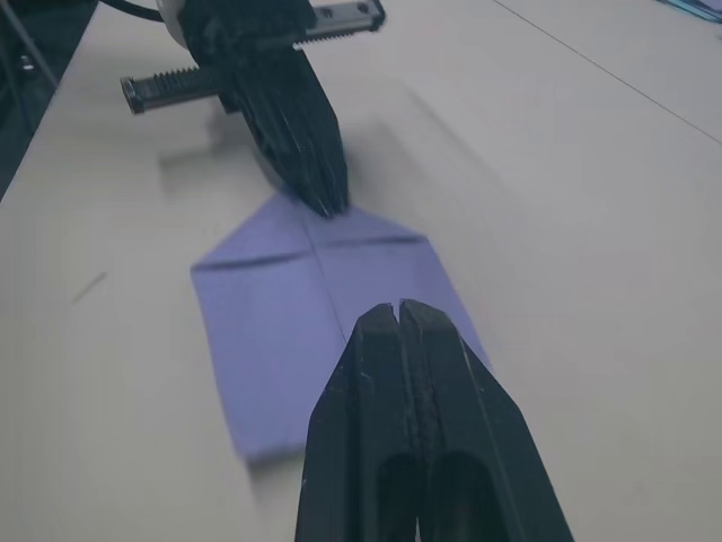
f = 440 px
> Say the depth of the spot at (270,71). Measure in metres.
0.189 metres
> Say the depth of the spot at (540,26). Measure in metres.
0.399 metres
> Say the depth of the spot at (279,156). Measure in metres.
0.182 metres
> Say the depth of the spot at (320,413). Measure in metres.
0.067 metres
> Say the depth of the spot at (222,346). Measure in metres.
0.143 metres
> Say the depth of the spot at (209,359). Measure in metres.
0.143 metres
